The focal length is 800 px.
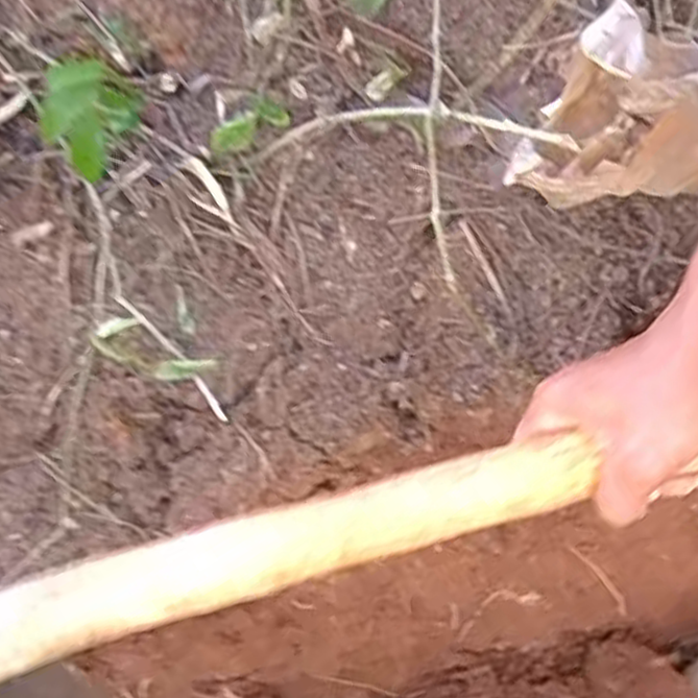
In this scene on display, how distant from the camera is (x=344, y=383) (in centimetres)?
58.3

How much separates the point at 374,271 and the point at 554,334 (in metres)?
0.141

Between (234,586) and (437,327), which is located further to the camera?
(437,327)

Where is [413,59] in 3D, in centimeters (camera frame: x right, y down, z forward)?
(5.0, -22.1, 62.1)

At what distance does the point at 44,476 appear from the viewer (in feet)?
2.008

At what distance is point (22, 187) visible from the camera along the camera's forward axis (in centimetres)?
61.2

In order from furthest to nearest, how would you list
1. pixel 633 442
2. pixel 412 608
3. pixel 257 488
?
1. pixel 412 608
2. pixel 257 488
3. pixel 633 442

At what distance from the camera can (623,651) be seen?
0.741 metres

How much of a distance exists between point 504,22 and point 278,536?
460 mm

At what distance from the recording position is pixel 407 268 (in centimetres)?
59.9

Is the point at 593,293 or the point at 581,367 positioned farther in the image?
the point at 593,293

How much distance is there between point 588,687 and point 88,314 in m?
0.547

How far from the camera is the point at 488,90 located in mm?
628

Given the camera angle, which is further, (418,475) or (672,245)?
(672,245)

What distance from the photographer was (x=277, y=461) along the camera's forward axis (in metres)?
0.576

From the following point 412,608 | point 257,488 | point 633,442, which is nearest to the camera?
point 633,442

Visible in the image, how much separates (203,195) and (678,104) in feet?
1.064

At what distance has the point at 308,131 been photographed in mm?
601

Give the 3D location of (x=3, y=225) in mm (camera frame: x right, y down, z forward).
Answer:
(-258, -91, 614)

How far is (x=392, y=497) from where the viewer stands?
408 mm

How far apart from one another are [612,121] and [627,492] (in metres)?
0.337

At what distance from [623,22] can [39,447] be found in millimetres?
504

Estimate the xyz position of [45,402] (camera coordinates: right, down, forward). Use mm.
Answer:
(-227, 41, 608)
